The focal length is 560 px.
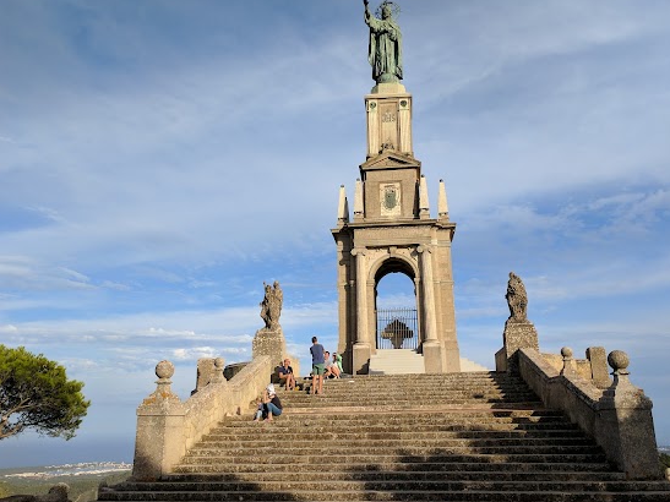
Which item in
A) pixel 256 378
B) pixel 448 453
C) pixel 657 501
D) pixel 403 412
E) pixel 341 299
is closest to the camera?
pixel 657 501

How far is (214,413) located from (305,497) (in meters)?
4.15

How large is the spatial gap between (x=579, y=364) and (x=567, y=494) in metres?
8.95

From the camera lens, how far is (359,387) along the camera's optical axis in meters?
15.7

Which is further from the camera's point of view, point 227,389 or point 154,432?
point 227,389

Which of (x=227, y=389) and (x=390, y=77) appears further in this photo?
(x=390, y=77)

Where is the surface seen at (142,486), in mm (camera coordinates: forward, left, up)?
(9796, 3318, -4073)

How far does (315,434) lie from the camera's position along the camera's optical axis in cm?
1133

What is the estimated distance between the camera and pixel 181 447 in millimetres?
10707

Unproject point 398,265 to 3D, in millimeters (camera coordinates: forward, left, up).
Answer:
(26265, -3025, -663)

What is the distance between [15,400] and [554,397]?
23598mm

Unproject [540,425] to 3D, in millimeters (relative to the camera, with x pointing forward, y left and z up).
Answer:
(11031, -4105, -3477)

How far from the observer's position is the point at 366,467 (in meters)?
9.64

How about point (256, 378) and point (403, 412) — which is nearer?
point (403, 412)

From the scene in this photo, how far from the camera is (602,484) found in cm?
856

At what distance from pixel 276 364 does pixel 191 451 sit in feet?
21.9

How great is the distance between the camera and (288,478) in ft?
31.5

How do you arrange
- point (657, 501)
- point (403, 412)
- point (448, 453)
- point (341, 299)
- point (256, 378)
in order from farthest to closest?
point (341, 299) > point (256, 378) > point (403, 412) > point (448, 453) > point (657, 501)

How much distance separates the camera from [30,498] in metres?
11.2

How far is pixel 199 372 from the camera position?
18.5 metres

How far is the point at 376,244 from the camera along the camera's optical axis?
25.1 meters

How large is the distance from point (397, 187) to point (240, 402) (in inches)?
613

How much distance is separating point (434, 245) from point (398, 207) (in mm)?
2730
